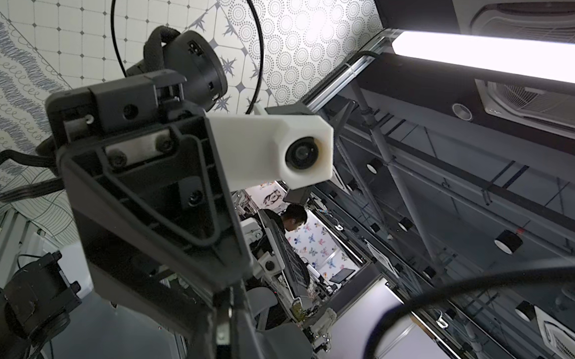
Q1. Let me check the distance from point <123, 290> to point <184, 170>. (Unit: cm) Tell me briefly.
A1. Close to 5.0cm.

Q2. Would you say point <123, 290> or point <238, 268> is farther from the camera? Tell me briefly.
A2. point <123, 290>

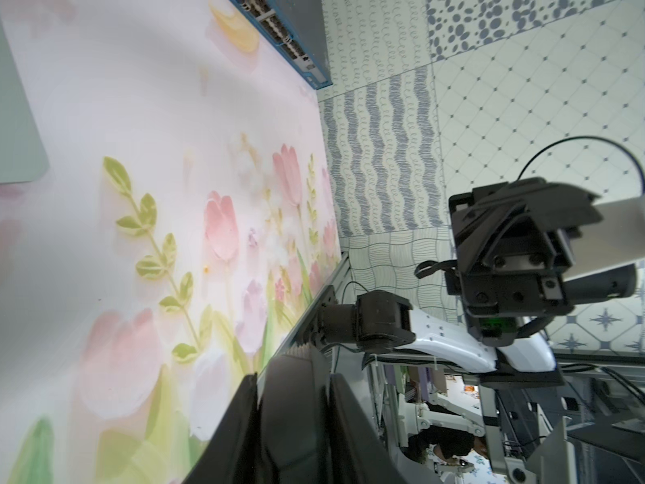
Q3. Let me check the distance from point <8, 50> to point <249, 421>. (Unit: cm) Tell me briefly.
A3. Close to 19.5cm.

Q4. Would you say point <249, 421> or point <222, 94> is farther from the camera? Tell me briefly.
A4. point <222, 94>

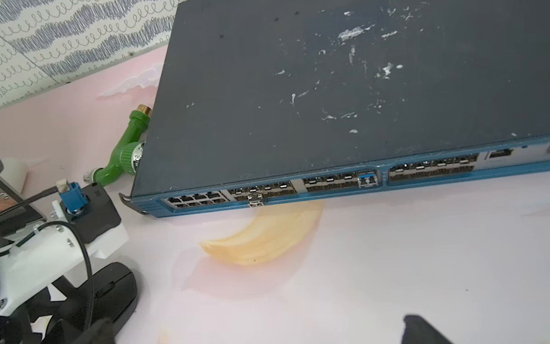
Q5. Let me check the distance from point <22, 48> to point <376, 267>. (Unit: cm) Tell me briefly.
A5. Close to 63.7cm.

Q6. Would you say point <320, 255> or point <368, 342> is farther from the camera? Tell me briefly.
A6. point <320, 255>

